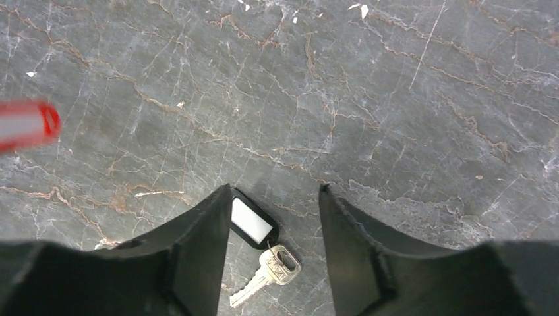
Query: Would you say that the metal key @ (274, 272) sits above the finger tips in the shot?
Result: No.
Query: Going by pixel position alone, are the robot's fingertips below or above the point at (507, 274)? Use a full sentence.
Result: In the image, the robot's fingertips are above the point at (507, 274).
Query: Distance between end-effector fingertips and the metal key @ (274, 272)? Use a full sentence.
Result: Distance from the claw tips to the metal key @ (274, 272) is estimated at 2.5 inches.
